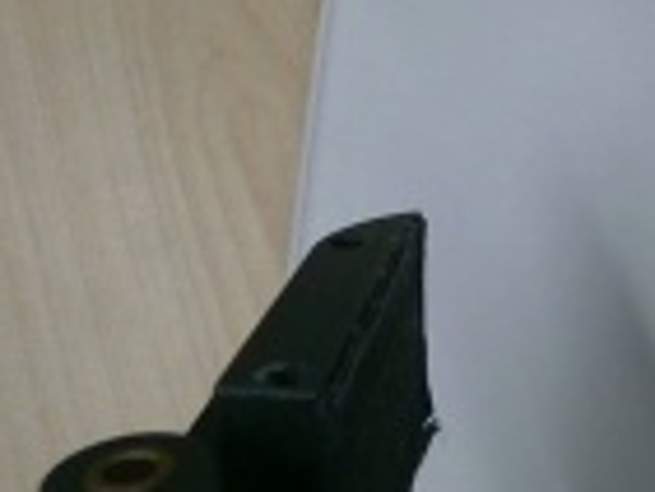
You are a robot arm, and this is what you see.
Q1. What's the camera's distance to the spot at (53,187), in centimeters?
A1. about 22.6 cm

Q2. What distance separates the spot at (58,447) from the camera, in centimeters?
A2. about 20.6 cm

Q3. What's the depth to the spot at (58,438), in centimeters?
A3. about 20.6 cm

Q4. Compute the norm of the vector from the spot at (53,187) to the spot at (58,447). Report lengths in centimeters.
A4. about 5.4 cm

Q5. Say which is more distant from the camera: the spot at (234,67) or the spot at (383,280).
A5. the spot at (234,67)

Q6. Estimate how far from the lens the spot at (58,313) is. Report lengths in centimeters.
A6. about 21.6 cm

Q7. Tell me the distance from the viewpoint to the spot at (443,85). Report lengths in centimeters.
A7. about 18.8 cm

